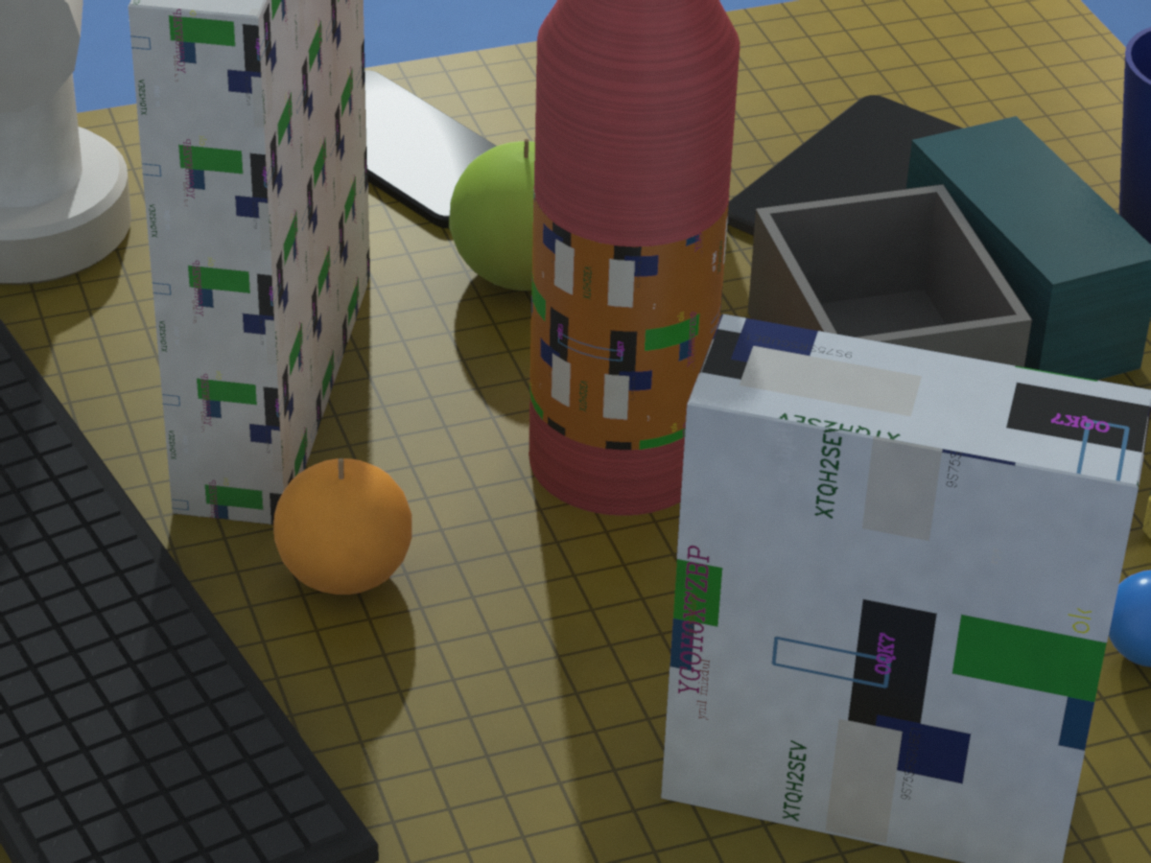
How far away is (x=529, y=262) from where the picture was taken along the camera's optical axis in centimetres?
139.1

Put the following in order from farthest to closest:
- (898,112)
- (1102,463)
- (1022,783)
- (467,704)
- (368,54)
(368,54) → (898,112) → (467,704) → (1022,783) → (1102,463)

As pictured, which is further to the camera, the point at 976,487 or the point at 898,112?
the point at 898,112

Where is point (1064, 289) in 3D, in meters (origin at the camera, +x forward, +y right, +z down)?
(1.332, 0.239, -0.070)

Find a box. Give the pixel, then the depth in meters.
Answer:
(250, 232), 1.175 meters

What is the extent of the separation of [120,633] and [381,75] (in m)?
0.491

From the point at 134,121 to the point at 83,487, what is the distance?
1.129ft

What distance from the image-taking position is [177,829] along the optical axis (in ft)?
3.627

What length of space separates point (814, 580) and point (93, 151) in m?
0.575

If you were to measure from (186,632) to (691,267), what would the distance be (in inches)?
10.81

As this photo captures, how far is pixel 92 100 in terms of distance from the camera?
2731 mm

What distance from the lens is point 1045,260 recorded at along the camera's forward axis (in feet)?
4.406

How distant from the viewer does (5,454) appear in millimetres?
1288

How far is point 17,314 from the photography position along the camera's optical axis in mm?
1403

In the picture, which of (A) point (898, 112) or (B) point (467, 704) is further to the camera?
(A) point (898, 112)

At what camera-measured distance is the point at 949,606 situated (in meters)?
1.043

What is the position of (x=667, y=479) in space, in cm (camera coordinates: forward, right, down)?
(128.5, 4.3, 2.3)

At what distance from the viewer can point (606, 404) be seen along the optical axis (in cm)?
125.0
